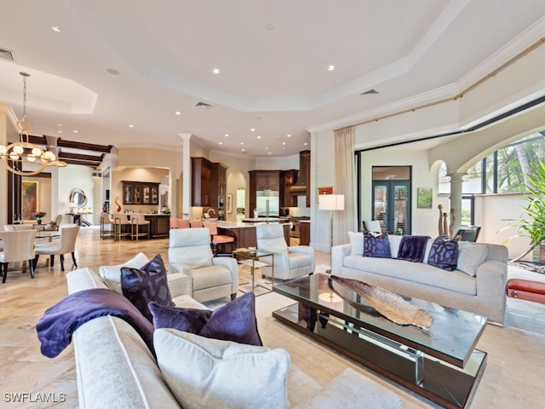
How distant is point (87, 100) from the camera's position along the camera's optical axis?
5.90 metres

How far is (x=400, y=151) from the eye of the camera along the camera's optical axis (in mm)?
8227

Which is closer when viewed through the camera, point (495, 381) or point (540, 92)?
point (495, 381)

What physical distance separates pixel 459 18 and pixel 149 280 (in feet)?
13.4

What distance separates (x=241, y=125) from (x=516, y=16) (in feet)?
17.9

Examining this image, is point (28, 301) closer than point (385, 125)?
Yes

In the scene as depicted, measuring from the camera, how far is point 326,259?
6.11 meters

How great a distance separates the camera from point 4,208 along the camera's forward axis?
556 centimetres

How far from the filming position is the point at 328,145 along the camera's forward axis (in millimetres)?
7000

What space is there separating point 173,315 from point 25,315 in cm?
320

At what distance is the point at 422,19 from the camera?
318 cm

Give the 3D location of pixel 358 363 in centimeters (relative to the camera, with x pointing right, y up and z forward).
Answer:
(72, -132, 214)

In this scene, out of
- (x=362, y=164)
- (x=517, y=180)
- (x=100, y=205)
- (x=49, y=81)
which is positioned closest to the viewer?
(x=49, y=81)

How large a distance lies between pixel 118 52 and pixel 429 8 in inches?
159

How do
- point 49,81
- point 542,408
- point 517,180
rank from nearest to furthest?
point 542,408
point 49,81
point 517,180

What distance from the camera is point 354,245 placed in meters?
4.32

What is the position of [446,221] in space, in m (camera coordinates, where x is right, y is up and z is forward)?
(5.07, -0.51, 7.50)

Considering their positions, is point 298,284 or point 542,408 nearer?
point 542,408

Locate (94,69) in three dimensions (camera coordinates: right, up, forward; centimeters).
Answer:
(-280, 212, 406)

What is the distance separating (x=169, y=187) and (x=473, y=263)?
406 inches

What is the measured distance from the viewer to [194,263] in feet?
11.1

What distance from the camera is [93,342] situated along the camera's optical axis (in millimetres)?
884

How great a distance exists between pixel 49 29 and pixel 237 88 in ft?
9.54
